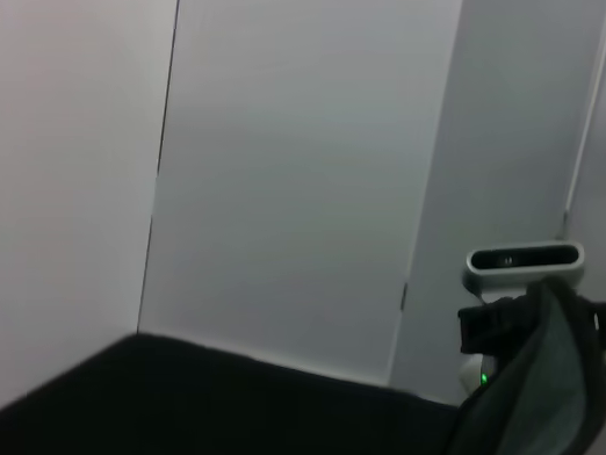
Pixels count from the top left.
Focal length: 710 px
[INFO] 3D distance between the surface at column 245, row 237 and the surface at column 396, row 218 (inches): 8.5
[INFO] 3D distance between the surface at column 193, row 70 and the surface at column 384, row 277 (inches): 15.4
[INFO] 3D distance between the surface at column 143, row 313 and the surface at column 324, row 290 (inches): 10.5
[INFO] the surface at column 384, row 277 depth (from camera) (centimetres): 101.0
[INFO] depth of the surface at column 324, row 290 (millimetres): 1015
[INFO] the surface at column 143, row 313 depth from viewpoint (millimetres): 1040
